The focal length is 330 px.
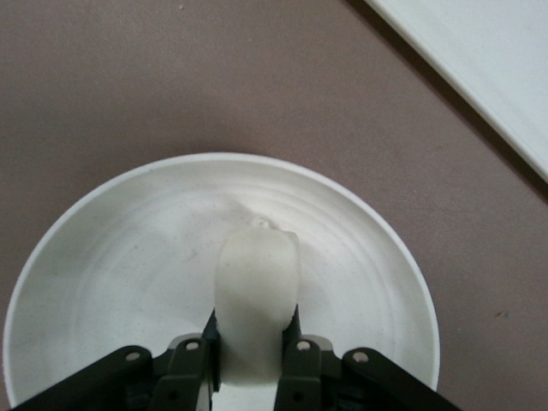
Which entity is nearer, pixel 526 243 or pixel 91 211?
pixel 91 211

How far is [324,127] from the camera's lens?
15.9cm

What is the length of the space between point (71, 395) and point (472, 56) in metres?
0.202

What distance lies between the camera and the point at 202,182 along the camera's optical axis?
14.7 cm

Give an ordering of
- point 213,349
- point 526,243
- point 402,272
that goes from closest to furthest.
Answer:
1. point 213,349
2. point 402,272
3. point 526,243

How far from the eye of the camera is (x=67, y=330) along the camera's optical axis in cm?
16.3

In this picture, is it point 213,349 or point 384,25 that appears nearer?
point 213,349

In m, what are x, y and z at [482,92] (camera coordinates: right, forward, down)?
(0.098, 0.156, -0.055)

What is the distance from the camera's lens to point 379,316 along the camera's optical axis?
0.163 m

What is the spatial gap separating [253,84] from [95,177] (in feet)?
0.290

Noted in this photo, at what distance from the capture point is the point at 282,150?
0.160 metres

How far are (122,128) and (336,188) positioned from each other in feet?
0.342

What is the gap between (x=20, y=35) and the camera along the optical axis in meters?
0.149

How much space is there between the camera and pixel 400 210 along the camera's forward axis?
0.545ft

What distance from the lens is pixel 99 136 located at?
0.157 m

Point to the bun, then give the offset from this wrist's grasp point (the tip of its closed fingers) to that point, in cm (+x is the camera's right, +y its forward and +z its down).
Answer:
(258, 270), offset (0.3, -3.5, -3.9)

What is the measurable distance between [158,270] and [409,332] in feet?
0.409

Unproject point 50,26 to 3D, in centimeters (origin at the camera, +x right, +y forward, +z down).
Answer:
(-10.2, 14.9, -8.3)
